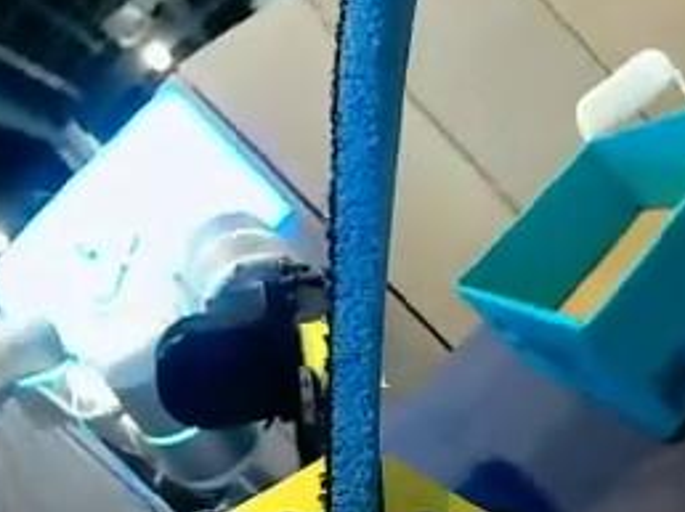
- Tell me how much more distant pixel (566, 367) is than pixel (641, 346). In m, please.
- approximately 0.13 meters
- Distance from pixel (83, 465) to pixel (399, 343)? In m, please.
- approximately 1.37 meters
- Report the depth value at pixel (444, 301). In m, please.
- approximately 2.11 meters
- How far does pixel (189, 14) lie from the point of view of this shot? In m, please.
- approximately 5.42 meters
